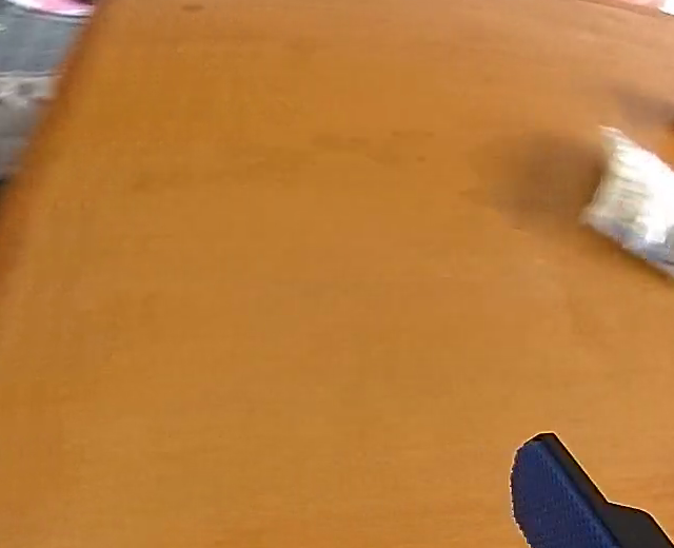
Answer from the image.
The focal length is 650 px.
**How far off is the surface at <565, 151> from whoever took this picture? Tell me briefly.**
36.7 centimeters from the camera.

**Distance, the surface at <565, 151> to the surface at <242, 356>? Tell me briefly.**
I'd say 23.1 centimeters.

**Estimate, in the real 3D scene, the distance from the surface at <113, 312> to the surface at <194, 335>. Tell me briefly.**
About 3.6 centimeters.

**The surface at <550, 534> — depth? Tell me briefly.**
Close to 9.8 centimeters.

**What depth does the camera see the surface at <425, 210> at? Tell me briefly.**
Roughly 32.0 centimeters from the viewpoint.

**what is distance of the surface at <242, 356> to the camera
Tell me briefly.**
It's roughly 25.7 centimeters from the lens.

**From the camera, how far is the surface at <113, 312>? Tell me briefly.**
It's 26.0 centimeters away.

